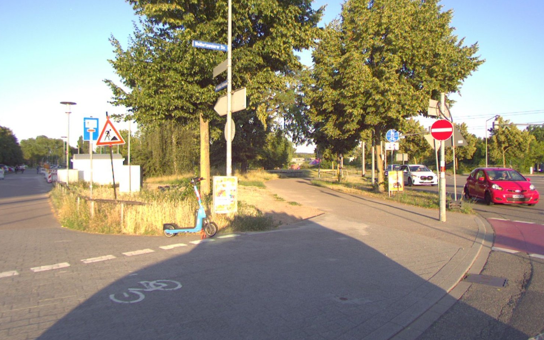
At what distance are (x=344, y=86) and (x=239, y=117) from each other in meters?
11.8

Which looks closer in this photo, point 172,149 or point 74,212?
point 74,212

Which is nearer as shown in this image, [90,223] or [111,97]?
[90,223]

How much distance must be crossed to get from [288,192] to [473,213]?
879 cm

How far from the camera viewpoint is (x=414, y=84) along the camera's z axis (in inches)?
748

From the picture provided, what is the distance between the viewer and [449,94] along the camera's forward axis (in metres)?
21.8

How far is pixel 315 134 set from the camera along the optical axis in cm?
3842

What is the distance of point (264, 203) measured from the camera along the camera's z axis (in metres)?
13.7

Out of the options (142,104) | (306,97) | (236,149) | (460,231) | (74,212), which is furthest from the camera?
(236,149)

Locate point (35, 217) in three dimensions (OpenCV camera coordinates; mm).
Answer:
(-7341, 1411, 10891)

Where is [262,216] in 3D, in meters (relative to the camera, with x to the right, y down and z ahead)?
(-0.28, 1.26, 10.45)

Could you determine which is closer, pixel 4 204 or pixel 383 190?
pixel 4 204

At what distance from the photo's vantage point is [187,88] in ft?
36.0

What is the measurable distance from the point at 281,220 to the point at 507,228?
541 centimetres

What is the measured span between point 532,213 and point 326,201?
6451 millimetres

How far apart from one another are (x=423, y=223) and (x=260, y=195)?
753 centimetres

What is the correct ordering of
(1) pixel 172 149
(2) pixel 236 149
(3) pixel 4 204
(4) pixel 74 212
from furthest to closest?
(1) pixel 172 149
(2) pixel 236 149
(3) pixel 4 204
(4) pixel 74 212

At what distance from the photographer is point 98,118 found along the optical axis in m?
9.89

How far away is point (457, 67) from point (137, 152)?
1098 inches

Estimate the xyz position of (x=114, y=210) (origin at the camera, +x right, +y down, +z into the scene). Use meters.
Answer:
(-3.98, 0.99, 9.03)

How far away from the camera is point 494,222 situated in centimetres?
1042

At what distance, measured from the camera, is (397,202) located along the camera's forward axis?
1498 cm

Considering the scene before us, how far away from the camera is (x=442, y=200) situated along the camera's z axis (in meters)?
14.5
